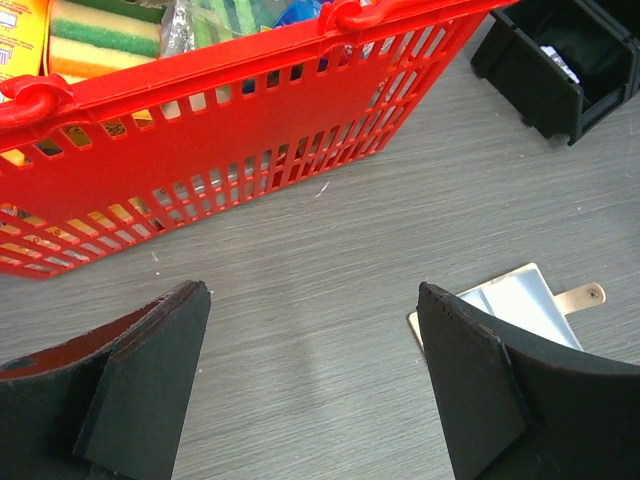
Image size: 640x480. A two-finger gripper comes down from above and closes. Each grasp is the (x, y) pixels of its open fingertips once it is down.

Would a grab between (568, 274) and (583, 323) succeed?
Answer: Yes

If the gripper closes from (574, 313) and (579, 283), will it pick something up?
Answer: Yes

